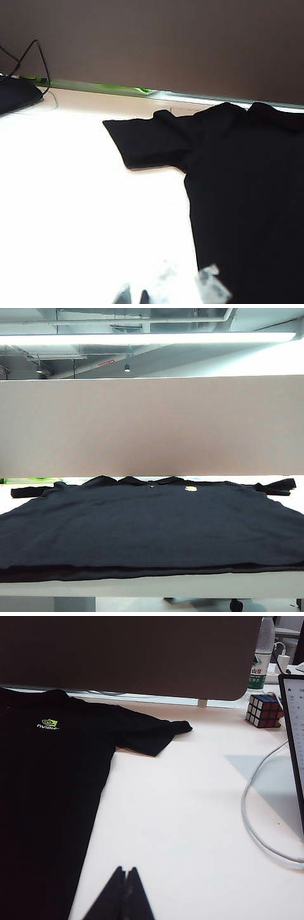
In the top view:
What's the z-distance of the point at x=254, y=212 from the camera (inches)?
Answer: Approximately 15.6 in.
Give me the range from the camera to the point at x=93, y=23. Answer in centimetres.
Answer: That's 69.6 cm.
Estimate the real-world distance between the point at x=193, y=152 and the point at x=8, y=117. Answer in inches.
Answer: I get 12.3 in.
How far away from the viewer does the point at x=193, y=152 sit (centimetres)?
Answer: 53.0 cm from the camera.
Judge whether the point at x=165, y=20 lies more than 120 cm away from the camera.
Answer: No.
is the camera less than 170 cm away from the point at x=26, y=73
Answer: Yes.
